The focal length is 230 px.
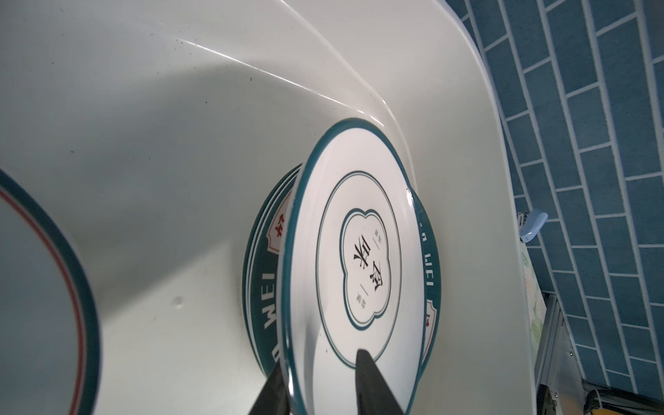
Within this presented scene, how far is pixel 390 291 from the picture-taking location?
0.181 m

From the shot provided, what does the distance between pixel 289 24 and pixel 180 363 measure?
191mm

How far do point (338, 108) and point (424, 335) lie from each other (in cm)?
19.9

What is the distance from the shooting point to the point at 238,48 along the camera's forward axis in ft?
0.468

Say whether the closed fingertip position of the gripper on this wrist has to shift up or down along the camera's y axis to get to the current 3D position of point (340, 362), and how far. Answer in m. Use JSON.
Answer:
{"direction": "down", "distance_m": 0.019}

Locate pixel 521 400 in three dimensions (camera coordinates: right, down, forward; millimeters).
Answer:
(153, 124, 178)

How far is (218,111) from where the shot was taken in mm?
145

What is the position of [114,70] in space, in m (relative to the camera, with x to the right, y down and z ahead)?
(-0.104, -0.073, 0.117)

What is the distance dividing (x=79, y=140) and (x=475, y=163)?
0.862ft

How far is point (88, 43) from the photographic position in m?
0.111

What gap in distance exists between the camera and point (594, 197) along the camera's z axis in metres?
0.422

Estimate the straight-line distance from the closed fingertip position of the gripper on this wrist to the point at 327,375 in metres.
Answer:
0.030

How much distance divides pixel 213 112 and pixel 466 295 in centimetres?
24.6

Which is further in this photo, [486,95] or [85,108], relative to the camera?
[486,95]

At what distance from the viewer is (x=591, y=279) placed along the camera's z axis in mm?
490

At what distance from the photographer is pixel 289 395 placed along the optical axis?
0.253 ft

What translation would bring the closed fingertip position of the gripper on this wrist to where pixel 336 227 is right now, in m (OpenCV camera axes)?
(0.008, -0.050, 0.034)

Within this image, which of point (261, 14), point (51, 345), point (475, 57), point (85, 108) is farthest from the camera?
point (475, 57)

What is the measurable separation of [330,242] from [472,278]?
0.534 feet

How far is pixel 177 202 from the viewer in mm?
130

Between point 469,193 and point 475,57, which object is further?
point 469,193

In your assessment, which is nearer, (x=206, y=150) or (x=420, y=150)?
(x=206, y=150)

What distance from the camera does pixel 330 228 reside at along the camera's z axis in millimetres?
123

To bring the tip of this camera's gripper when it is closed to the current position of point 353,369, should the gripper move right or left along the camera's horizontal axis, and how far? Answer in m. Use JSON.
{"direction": "right", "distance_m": 0.019}

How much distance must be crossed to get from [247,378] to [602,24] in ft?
1.944

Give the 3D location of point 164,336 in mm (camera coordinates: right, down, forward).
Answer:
(-83, 53, 122)

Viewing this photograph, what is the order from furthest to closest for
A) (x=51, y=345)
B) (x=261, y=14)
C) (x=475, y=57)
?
(x=475, y=57) > (x=261, y=14) > (x=51, y=345)
